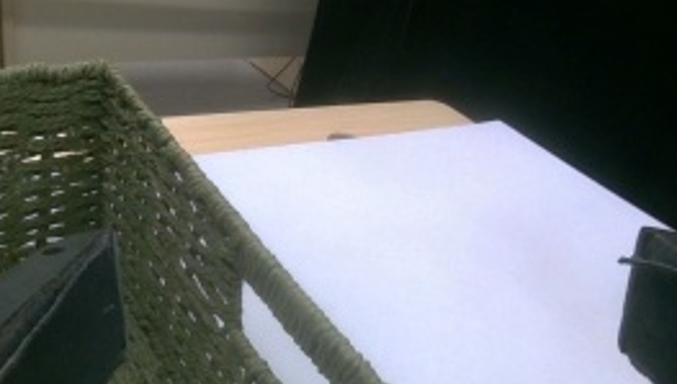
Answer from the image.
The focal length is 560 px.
the point at <559, 269> depth value = 48.4 cm
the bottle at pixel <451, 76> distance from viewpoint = bottle not visible
est. distance the basket wall at pixel <209, 297> to the point at <459, 173> = 39.9 cm
camera-to-point at <482, 127> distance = 71.0 cm
